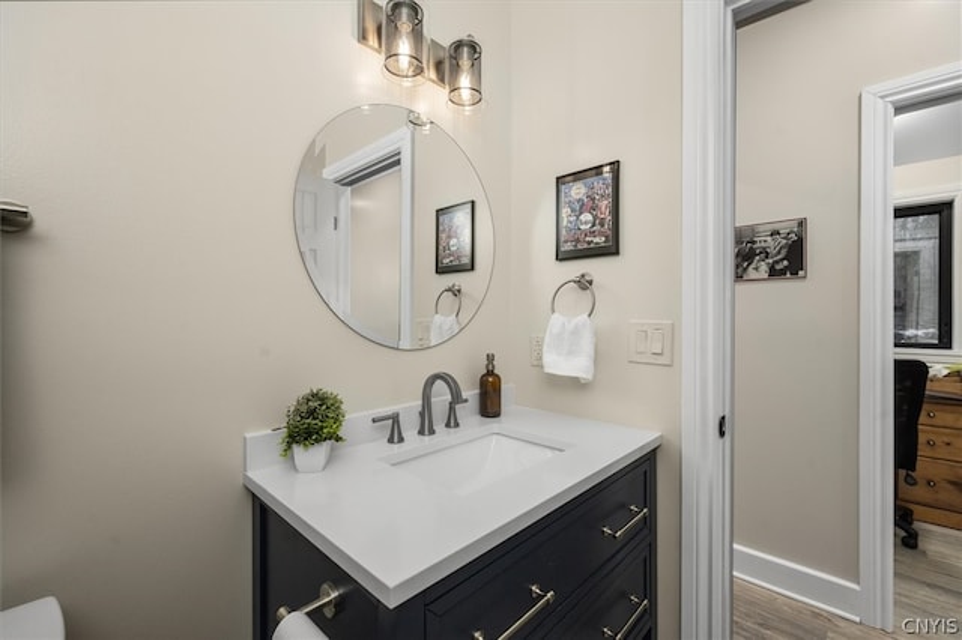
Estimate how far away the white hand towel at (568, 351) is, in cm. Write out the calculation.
Opposite edges: (583, 314), (583, 382)
True span ≈ 21.6 cm
Apparent span = 382 − 314 = 68 px
Focal length ≈ 420 px
Depth = focal length × true span / apparent span = 420 × 21.6 / 68 = 133.4 cm
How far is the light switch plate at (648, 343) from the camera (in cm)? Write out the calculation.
Opposite edges: (651, 320), (651, 364)
True span ≈ 12.9 cm
Apparent span = 364 − 320 = 44 px
Depth = focal length × true span / apparent span = 420 × 12.9 / 44 = 123.1 cm
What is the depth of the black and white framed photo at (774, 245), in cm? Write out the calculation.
Opposite edges: (733, 248), (806, 248)
True span ≈ 33.1 cm
Apparent span = 806 − 733 = 73 px
Depth = focal length × true span / apparent span = 420 × 33.1 / 73 = 190.4 cm
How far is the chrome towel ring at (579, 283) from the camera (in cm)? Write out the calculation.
Opposite edges: (551, 298), (596, 298)
True span ≈ 14.7 cm
Apparent span = 596 − 551 = 45 px
Depth = focal length × true span / apparent span = 420 × 14.7 / 45 = 137.2 cm
